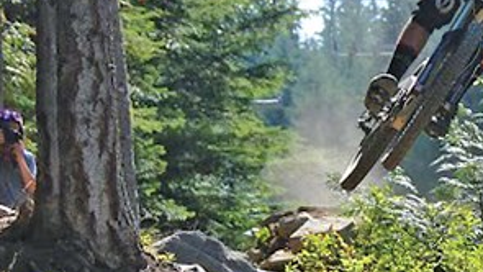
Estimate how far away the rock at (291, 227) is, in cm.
1946.6
